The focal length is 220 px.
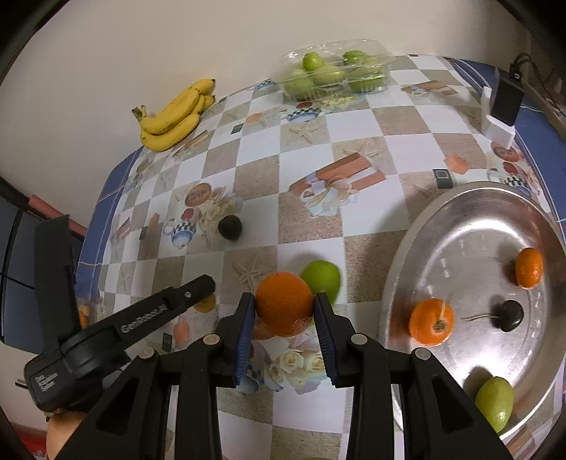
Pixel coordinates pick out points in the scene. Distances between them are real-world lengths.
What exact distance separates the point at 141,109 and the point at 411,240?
0.584 metres

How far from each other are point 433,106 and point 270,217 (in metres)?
0.279

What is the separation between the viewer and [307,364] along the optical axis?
16.7 centimetres

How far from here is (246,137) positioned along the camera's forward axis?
0.303m

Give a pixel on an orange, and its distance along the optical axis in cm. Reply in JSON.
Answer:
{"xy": [283, 302], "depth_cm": 11.4}

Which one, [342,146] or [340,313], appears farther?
[342,146]

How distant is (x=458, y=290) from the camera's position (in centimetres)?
13.6

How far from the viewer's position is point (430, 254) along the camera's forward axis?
0.153 meters

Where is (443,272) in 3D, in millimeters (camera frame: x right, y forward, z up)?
(138, 147, -25)

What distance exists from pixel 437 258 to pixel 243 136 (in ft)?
1.002

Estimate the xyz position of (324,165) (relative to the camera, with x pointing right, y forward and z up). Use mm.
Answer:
(48, 231, 88)

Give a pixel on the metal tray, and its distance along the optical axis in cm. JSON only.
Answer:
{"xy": [417, 241], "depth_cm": 14.2}

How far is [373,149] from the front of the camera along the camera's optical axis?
0.703 ft

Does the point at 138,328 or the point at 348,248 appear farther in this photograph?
the point at 348,248

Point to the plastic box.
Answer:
[336, 67]

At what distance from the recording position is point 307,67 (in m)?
0.284

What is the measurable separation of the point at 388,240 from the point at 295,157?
14.8 cm

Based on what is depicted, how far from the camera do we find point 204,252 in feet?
0.837

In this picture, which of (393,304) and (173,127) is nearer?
(393,304)

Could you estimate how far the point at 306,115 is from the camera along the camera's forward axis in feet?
0.895
